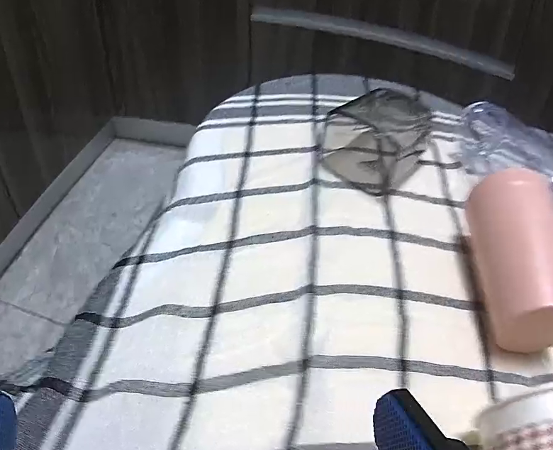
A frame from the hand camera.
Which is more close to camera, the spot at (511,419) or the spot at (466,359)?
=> the spot at (511,419)
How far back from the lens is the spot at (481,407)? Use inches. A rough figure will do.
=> ~9 inches
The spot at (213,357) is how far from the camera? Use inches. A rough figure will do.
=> ~9 inches
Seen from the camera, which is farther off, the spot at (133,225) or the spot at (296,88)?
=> the spot at (133,225)
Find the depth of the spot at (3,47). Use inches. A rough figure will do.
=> ~25 inches
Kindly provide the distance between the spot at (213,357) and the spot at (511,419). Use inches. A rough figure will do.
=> ~6 inches
